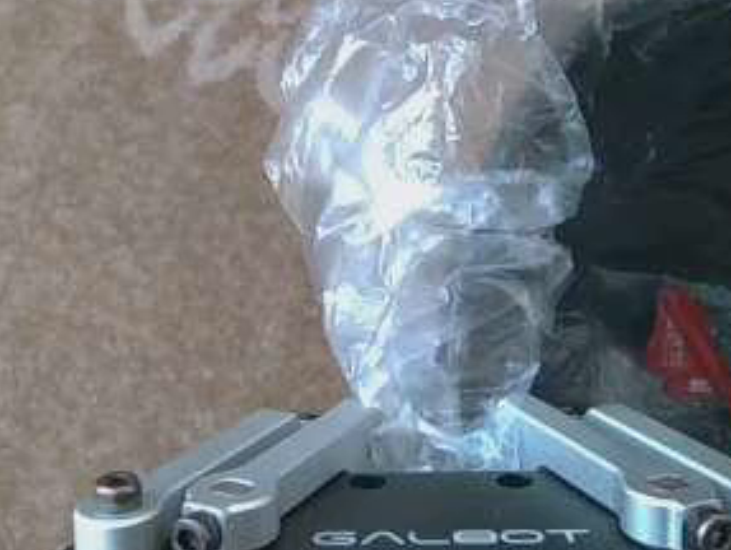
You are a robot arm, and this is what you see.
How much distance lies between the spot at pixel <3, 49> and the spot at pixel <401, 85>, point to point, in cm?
Roughly 44.0 cm.
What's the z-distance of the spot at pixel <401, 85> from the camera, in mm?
Depth: 159 mm.
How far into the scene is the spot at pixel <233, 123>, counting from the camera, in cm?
About 54.6 cm.
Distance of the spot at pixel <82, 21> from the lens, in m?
Around 0.553 m.
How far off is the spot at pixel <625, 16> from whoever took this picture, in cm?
Estimated at 16.9 cm.
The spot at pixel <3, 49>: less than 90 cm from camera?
Yes
